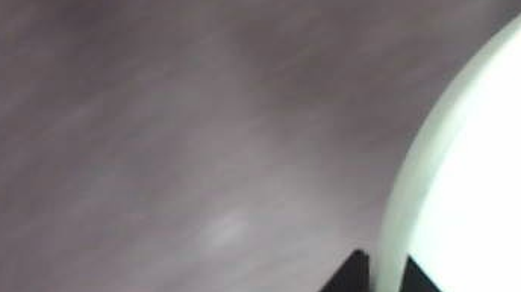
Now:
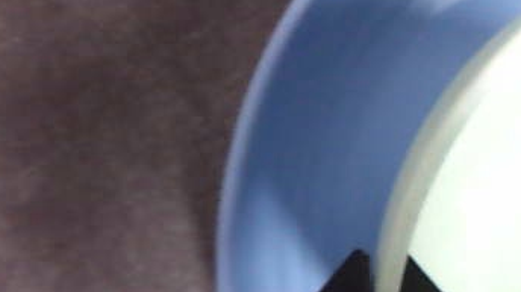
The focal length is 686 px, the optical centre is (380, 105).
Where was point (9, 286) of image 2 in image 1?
[457, 8]
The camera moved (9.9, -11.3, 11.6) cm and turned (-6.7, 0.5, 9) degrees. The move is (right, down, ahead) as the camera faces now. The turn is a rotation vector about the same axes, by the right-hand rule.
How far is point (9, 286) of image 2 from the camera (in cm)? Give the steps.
In image 1: (457, 8)
Lens distortion: small
Without the rotation = (457, 8) rotated by (6.7, -0.5, -9) degrees = (430, -86)
Disparity in x = 430 - 9 = 421 px
Pixels from centre = 430 - 380 = 50 px
Depth = (focal length * move right - pixels from centre * move ahead) / disparity = (686 * 9.9 - 50 * 11.6) / 421 = (6791.4 - 580) / 421 = 6211.4 / 421 = 14.8 cm
